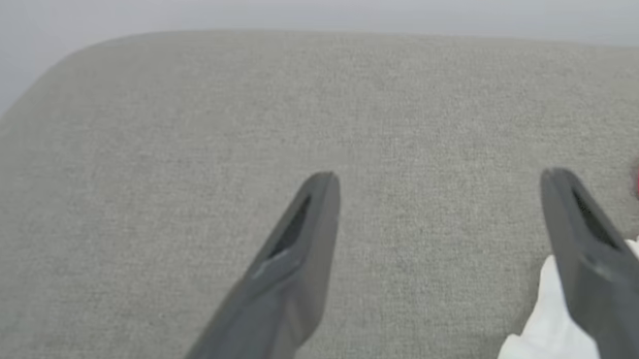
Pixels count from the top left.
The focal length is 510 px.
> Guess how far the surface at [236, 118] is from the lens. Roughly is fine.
Maybe 355 mm.
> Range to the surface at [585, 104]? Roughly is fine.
That's 321 mm.
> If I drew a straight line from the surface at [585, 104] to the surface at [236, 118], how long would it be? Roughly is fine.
About 238 mm, straight-line.
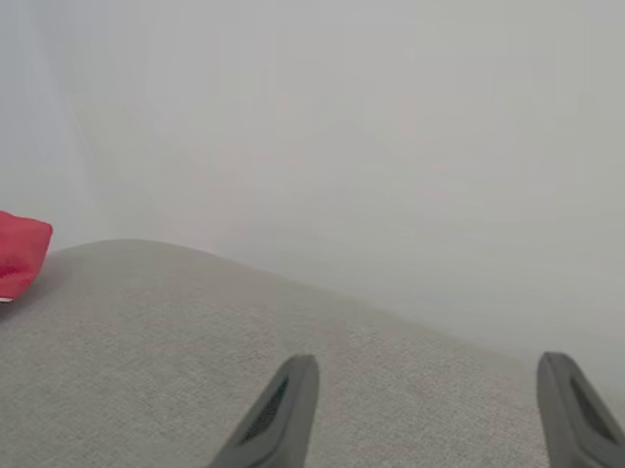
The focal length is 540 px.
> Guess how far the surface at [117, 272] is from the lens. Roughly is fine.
Maybe 518 mm.
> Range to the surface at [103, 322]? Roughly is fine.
That's 433 mm.
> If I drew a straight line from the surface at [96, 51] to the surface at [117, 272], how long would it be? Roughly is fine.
About 362 mm, straight-line.
